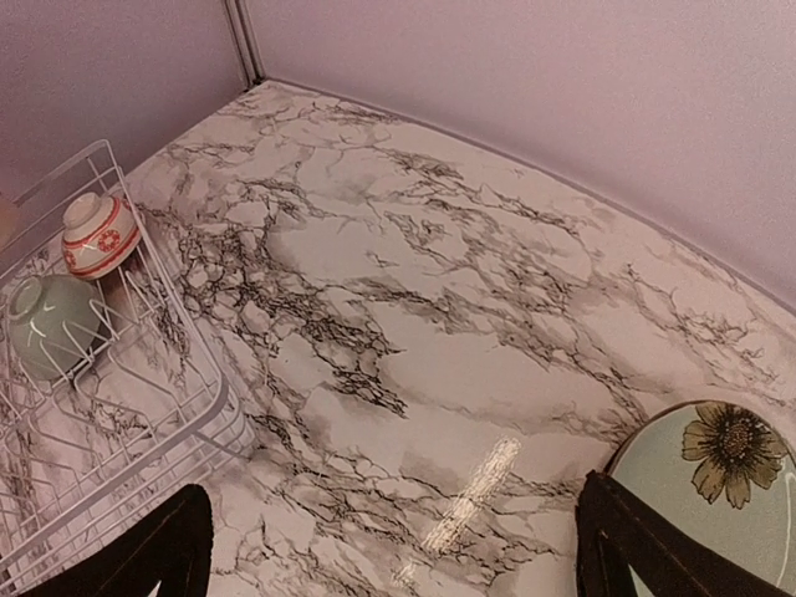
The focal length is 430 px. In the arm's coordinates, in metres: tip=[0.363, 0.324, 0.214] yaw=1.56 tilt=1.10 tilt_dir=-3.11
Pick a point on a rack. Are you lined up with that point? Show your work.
Rack: at (142, 419)
Spot straight below the gripper: (416, 550)
Offset right in the image ~ -0.236 m
Offset up in the image ~ 0.094 m
Image right, in the arm's axes = (cos(yaw), sin(yaw)) = (cos(1.56), sin(1.56)) = (0.011, 1.000)
Image up, in the arm's axes = (-sin(yaw), cos(yaw)) = (-1.000, 0.011)
Move = offset right * image right + offset up * image up = -0.236 * (0.011, 1.000) + 0.094 * (-1.000, 0.011) = (-0.097, -0.235) m
New position = tip + move = (0.363, 0.324) + (-0.097, -0.235) = (0.266, 0.089) m
Length of the move = sqrt((-0.097)**2 + (-0.235)**2) = 0.254 m
Lined up (within 0.02 m)? 0.254 >= 0.02, so no
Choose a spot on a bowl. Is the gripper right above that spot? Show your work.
Bowl: at (101, 230)
Spot straight below the gripper: (416, 550)
Offset right in the image ~ -0.313 m
Offset up in the image ~ 0.271 m
Image right, in the arm's axes = (cos(yaw), sin(yaw)) = (cos(1.56), sin(1.56)) = (0.011, 1.000)
Image up, in the arm's axes = (-sin(yaw), cos(yaw)) = (-1.000, 0.011)
Move = offset right * image right + offset up * image up = -0.313 * (0.011, 1.000) + 0.271 * (-1.000, 0.011) = (-0.274, -0.310) m
New position = tip + move = (0.363, 0.324) + (-0.274, -0.310) = (0.089, 0.014) m
Length of the move = sqrt((-0.274)**2 + (-0.310)**2) = 0.414 m
Lined up (within 0.02 m)? 0.414 >= 0.02, so no
